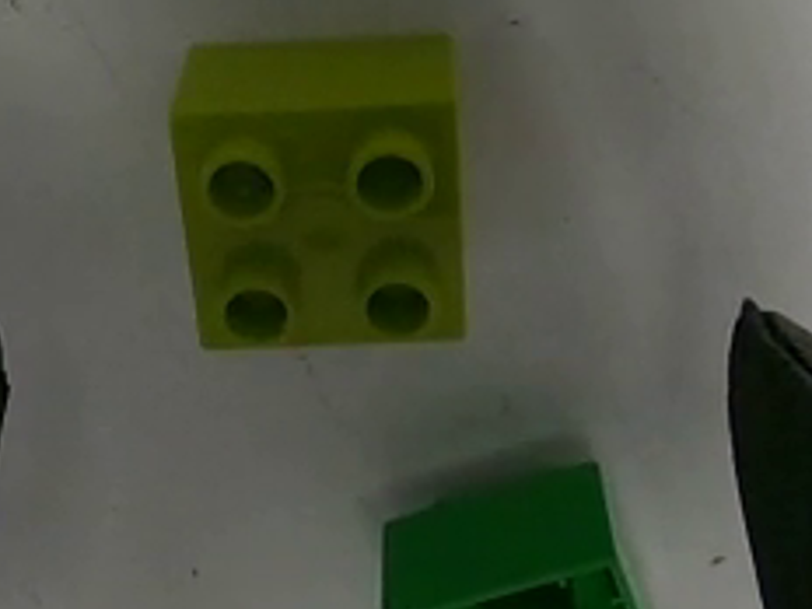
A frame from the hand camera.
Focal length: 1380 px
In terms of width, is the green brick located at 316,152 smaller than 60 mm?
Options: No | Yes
Yes
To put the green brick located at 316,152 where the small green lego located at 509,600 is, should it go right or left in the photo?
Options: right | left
right
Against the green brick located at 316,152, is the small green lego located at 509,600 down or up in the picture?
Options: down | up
down
